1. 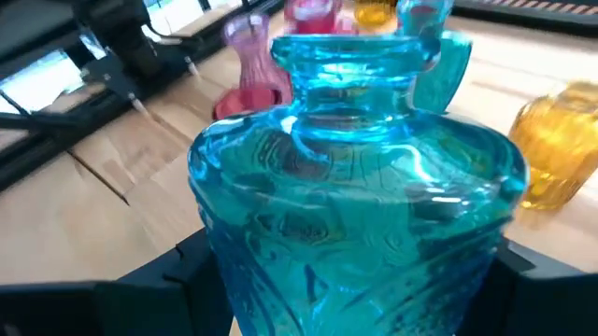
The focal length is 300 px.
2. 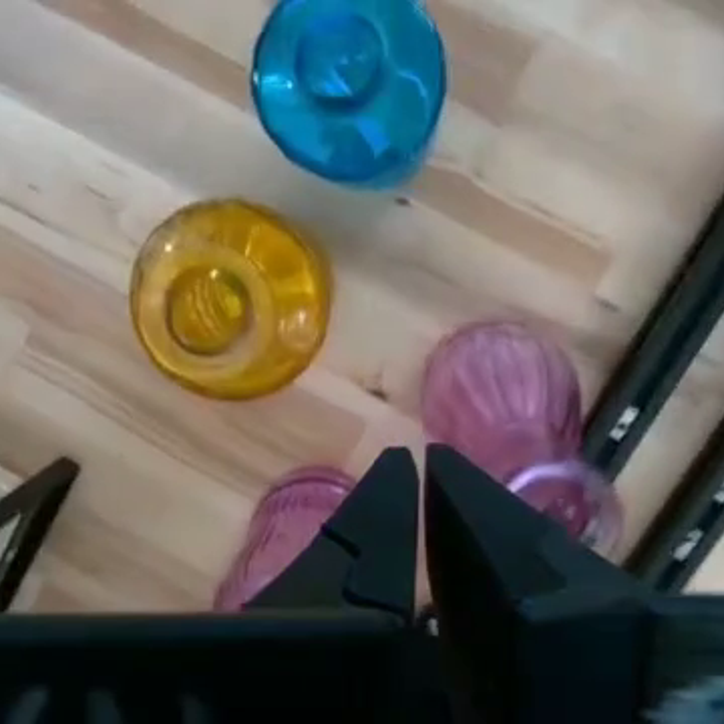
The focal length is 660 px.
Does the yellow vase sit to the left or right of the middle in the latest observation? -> left
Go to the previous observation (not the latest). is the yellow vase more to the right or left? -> right
